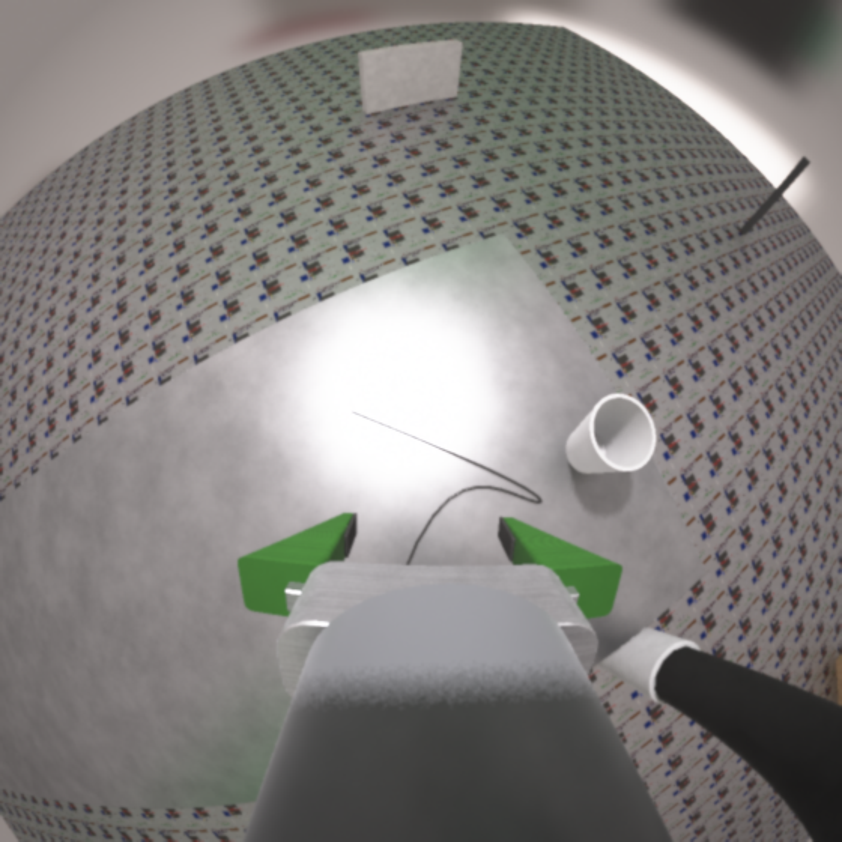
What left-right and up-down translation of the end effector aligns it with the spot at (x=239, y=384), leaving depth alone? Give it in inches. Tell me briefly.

8.9 inches to the left and 2.3 inches up, then it's aligned.

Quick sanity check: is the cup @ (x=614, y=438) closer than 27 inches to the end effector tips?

Yes

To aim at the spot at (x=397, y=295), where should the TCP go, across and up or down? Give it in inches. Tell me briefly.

Move 1.2 inches to the left and 6.7 inches up.

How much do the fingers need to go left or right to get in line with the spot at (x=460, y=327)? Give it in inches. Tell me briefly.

2.0 inches to the right, roughly.

